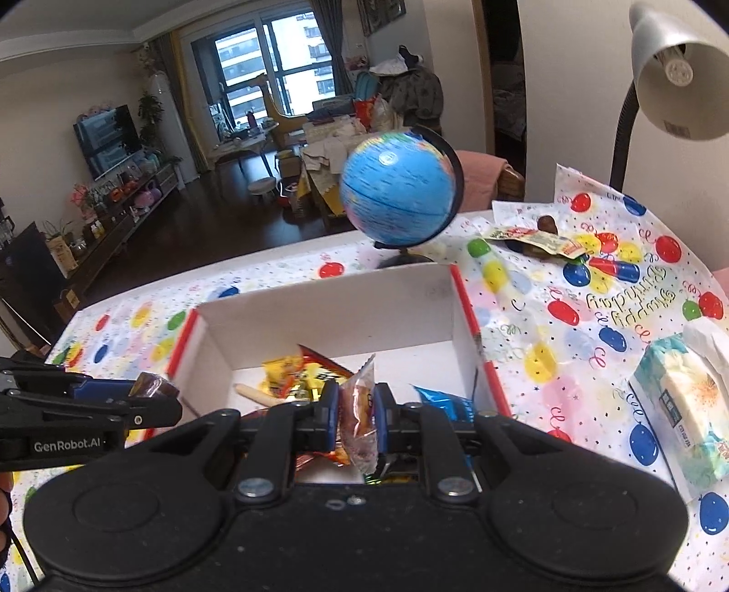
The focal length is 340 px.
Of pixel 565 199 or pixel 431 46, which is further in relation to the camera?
pixel 431 46

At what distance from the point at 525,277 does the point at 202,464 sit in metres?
0.459

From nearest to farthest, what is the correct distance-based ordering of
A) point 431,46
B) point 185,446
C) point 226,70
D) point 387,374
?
point 185,446 → point 387,374 → point 431,46 → point 226,70

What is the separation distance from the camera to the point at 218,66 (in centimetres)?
359.8

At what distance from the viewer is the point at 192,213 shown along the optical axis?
311.5cm

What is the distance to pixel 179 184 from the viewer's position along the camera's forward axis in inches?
155.43

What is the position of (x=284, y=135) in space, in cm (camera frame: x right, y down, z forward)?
(-102.4, -244.0, 422.7)

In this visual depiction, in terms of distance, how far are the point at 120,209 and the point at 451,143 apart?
10.313ft

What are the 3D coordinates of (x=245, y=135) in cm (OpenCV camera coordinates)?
(-127.0, -197.5, 330.8)

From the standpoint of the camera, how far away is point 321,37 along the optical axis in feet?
11.485

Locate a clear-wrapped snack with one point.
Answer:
[360, 401]

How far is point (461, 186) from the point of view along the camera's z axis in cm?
38.8

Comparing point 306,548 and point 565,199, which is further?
point 565,199

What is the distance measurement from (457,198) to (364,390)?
33.2 cm

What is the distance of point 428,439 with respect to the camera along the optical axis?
0.077 metres

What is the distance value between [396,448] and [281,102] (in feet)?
16.823

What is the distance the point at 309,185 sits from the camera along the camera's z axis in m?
2.041

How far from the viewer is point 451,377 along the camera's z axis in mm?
352
